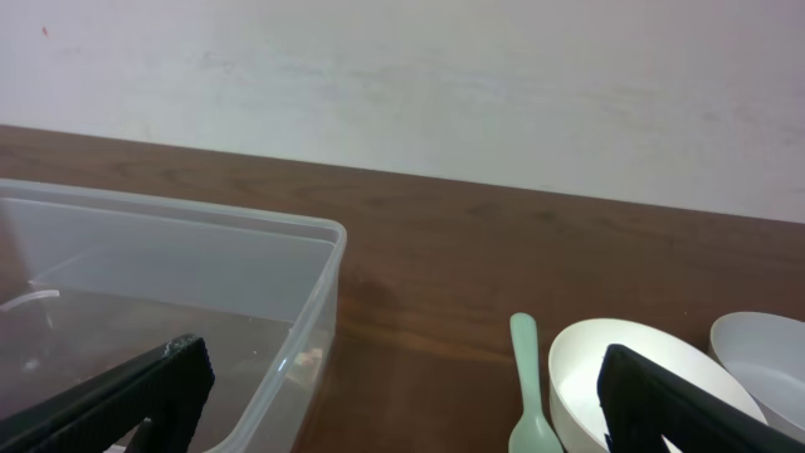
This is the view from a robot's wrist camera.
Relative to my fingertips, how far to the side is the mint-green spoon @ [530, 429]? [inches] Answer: Right by 3.3 inches
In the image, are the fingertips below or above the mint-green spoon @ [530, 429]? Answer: Above
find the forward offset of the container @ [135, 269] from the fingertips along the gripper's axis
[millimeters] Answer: 219 millimeters
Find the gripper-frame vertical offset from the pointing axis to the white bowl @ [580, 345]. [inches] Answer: Down by 4.9 inches
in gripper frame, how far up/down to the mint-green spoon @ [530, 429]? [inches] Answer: Down by 6.1 inches
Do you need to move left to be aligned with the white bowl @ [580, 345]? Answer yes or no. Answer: No
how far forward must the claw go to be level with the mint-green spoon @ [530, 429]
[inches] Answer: 4.4 inches
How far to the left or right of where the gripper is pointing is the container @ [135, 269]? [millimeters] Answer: Left by 222 millimeters
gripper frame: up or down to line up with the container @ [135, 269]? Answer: Down
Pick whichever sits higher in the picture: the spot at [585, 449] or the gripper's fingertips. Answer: The gripper's fingertips
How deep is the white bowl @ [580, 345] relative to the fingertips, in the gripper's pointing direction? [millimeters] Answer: 155 millimeters
